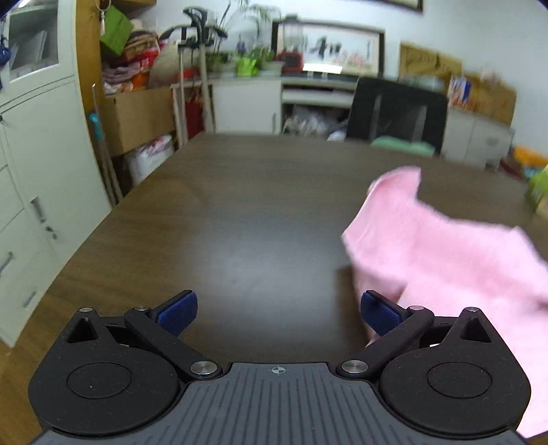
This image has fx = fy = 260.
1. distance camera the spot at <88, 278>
It's roughly 20.5 cm from the lens.
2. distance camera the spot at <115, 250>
It's roughly 24.0 cm from the lens.
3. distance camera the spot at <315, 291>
It's roughly 21.0 cm from the lens.
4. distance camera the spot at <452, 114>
It's roughly 115.0 cm from the lens.
